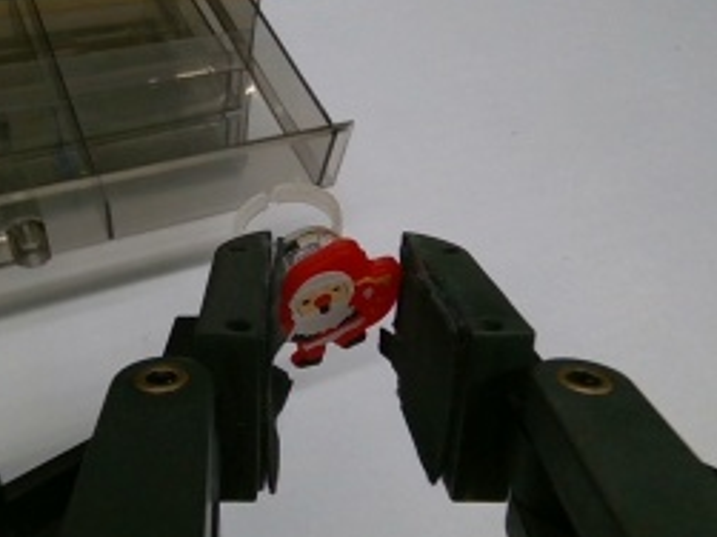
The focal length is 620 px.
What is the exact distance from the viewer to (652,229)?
1.132ft

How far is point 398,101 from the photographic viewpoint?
365 mm

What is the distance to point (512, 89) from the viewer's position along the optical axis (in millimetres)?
397

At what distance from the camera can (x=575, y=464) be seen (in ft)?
0.21

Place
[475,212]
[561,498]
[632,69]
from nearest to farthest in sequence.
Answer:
[561,498]
[475,212]
[632,69]

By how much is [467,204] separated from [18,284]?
0.706 ft

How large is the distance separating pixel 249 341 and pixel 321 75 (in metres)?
0.31

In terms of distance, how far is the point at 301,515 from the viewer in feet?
0.70

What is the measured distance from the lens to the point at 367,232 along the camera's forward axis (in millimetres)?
299

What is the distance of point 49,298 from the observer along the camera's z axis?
0.24 m

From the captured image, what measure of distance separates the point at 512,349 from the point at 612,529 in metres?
0.03

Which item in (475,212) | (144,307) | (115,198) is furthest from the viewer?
(475,212)

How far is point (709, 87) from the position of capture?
1.474 ft

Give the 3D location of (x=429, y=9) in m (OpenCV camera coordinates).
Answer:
(0.047, -0.177, 0.435)

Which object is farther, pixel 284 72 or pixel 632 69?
pixel 632 69

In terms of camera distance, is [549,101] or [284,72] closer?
[284,72]

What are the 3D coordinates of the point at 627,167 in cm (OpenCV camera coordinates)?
(15.3, -5.8, 37.4)

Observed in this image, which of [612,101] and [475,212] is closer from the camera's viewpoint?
[475,212]

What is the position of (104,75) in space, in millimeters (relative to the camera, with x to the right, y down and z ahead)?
(-90, -69, 213)

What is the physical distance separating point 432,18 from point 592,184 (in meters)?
0.16

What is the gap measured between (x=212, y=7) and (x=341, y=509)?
189mm

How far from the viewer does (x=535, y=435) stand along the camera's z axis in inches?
2.90

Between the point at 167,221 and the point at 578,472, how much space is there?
0.509 feet
